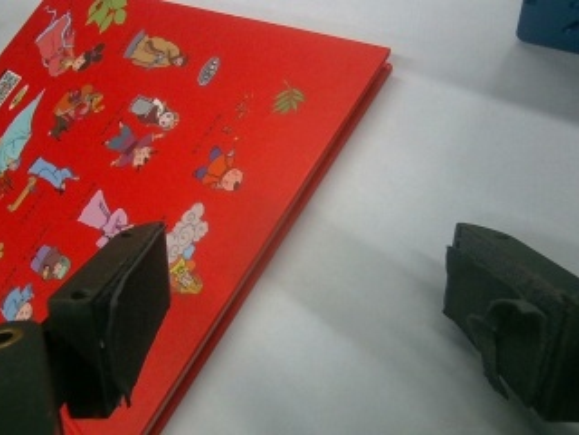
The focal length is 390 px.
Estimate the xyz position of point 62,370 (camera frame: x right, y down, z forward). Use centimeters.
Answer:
(-3.8, 2.6, 6.3)

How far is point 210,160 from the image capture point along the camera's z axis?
15.2 cm

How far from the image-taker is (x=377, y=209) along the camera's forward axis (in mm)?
132

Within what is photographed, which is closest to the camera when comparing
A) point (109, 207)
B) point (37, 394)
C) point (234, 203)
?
point (37, 394)

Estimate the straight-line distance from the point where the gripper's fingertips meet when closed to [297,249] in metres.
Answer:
0.024

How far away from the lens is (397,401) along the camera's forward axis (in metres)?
0.110

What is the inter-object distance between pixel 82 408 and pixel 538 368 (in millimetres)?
77

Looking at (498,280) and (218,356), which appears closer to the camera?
(498,280)

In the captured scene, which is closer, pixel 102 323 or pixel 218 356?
pixel 102 323

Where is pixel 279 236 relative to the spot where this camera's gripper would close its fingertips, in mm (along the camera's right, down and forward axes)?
(-7, 0, 25)

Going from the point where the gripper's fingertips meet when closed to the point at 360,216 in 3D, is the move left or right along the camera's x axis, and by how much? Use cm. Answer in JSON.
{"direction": "right", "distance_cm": 2.0}

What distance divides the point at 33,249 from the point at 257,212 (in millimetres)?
109

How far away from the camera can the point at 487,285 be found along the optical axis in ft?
0.259

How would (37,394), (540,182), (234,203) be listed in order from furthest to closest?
1. (234,203)
2. (540,182)
3. (37,394)

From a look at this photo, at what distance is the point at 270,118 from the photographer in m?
0.150

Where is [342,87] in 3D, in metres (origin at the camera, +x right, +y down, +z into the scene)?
(0.019, -0.047, 0.142)

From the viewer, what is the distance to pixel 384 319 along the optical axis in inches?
4.66

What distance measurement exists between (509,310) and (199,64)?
6.12 inches

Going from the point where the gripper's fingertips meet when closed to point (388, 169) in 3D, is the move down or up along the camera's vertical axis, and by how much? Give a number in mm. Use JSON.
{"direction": "up", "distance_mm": 23}

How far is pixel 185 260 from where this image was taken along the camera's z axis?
14.0 cm

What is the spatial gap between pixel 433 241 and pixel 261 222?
5.5cm

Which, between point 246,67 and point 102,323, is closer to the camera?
point 102,323

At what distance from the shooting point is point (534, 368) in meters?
0.067

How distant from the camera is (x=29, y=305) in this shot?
0.158 meters

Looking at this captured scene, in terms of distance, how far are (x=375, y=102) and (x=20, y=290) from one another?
165 mm

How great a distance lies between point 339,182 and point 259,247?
0.036m

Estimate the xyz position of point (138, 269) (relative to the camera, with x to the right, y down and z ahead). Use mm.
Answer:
(-30, 10, 76)
